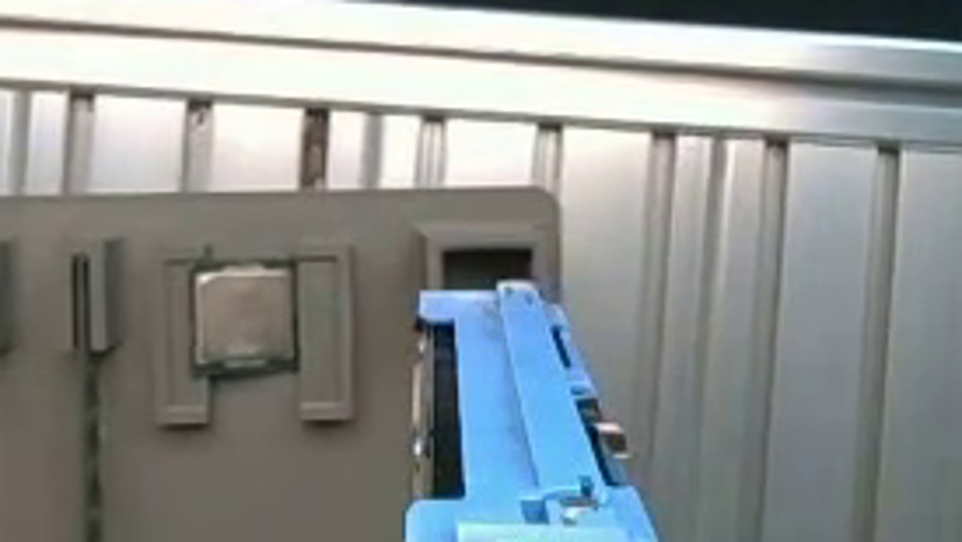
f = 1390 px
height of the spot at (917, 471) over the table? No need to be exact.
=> approx. 0 inches
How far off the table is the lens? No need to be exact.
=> approx. 19 inches
